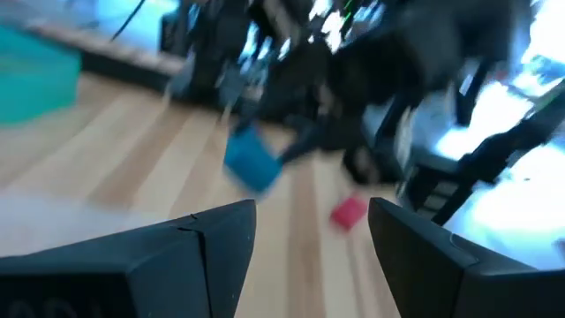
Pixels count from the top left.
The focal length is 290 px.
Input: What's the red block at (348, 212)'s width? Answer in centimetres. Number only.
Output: 3.1
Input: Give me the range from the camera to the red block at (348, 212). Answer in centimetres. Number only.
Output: 38.7
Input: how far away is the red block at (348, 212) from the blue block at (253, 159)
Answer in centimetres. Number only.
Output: 25.9
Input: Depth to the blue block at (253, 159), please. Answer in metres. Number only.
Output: 0.159
